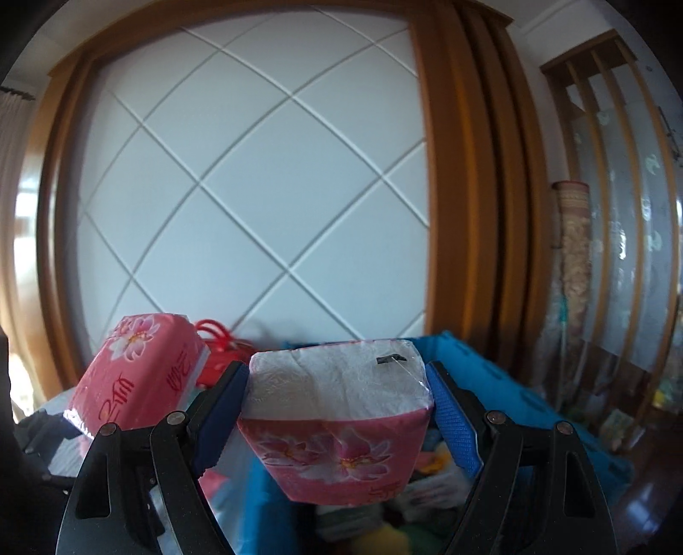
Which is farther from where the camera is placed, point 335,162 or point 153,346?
point 335,162

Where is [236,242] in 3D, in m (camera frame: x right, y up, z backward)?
(-0.310, 0.152, -0.764)

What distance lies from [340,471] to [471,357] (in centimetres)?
47.2

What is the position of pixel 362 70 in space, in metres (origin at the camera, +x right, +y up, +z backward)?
(0.089, 0.780, -0.681)

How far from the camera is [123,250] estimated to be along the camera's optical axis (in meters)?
0.719

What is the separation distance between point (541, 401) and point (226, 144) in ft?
3.313

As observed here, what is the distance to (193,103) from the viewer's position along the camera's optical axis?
25.64 inches

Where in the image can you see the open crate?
(504, 397)

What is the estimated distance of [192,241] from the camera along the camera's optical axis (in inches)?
29.43

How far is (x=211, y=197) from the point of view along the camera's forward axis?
0.729 metres

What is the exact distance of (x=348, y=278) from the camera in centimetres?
81.5

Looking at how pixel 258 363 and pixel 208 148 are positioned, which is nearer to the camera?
pixel 258 363

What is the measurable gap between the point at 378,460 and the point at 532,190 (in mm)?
958

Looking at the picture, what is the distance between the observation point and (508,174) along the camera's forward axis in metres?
0.644

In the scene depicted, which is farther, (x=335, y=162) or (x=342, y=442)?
(x=335, y=162)

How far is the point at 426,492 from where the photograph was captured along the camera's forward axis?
0.942 ft

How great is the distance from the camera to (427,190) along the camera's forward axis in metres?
0.784

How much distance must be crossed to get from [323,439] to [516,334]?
91.0cm
